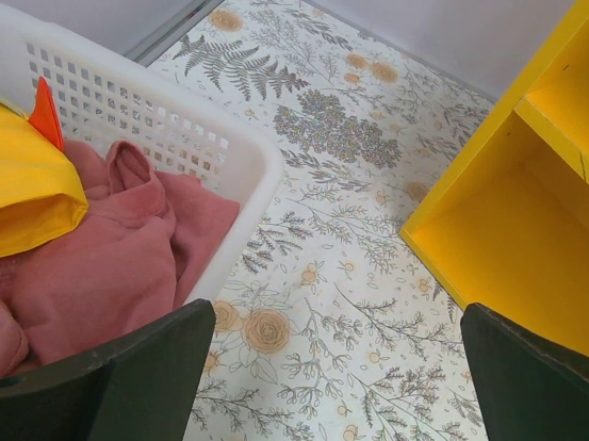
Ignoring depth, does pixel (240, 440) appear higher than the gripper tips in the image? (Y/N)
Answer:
N
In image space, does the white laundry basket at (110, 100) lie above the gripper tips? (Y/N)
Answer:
Y
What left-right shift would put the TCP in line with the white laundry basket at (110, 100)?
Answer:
17.4 cm to the left
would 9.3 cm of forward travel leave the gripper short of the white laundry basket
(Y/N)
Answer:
Y
